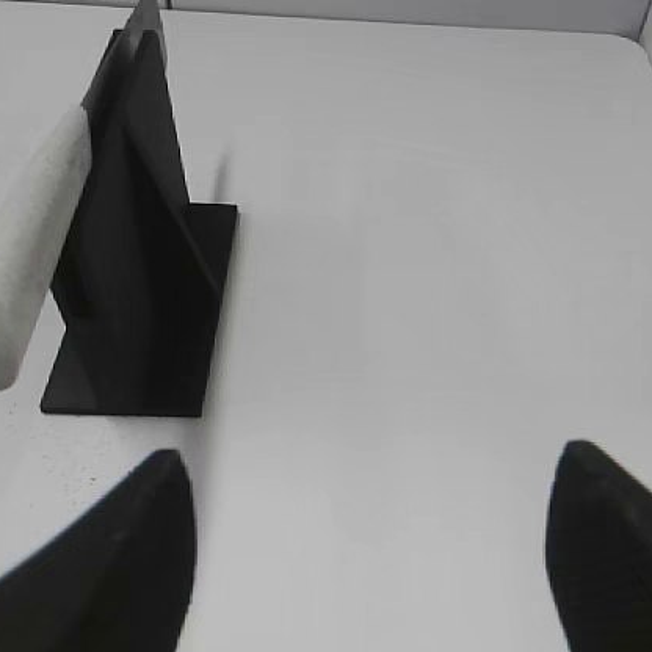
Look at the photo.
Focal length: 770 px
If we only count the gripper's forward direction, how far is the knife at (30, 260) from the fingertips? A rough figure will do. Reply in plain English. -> About 145 mm, forward only.
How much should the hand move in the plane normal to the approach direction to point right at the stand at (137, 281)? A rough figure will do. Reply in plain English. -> You'd move 108 mm left and 48 mm down.
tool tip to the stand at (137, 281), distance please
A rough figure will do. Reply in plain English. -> The gap is 273 mm.
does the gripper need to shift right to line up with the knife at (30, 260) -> Nope.
